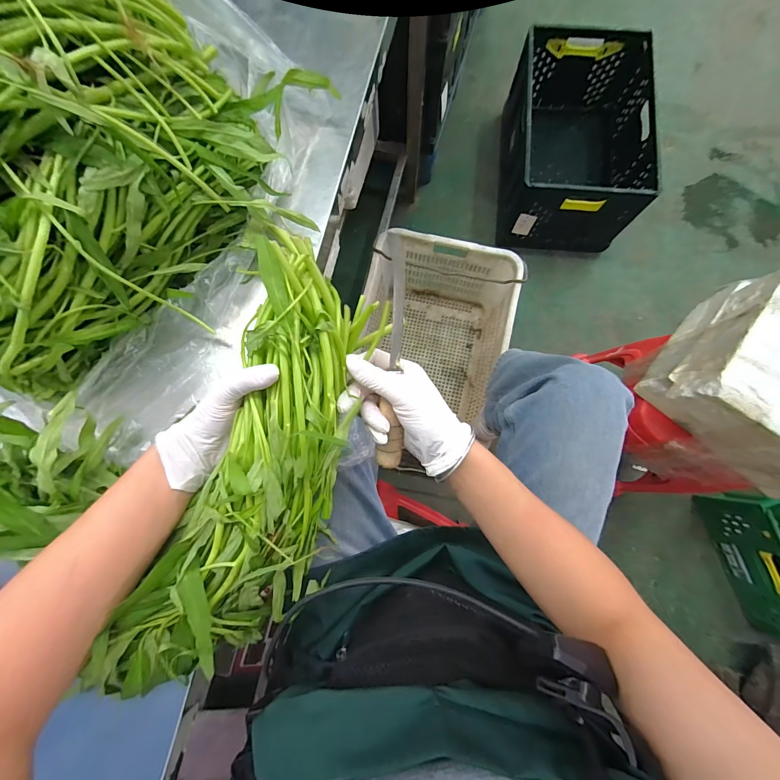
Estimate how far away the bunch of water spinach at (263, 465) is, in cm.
27.6
